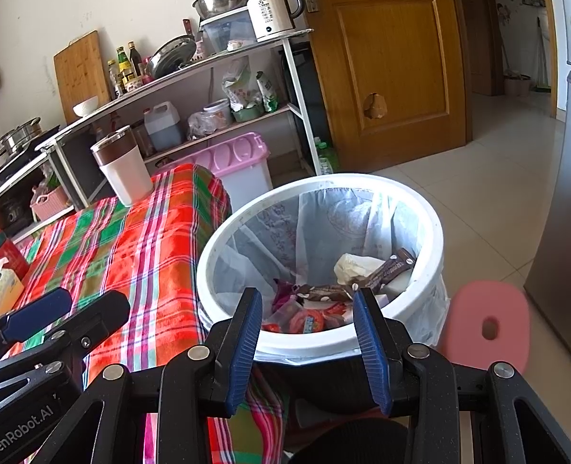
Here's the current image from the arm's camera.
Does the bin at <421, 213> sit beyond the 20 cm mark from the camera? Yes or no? yes
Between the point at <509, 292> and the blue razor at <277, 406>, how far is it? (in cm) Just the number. not visible
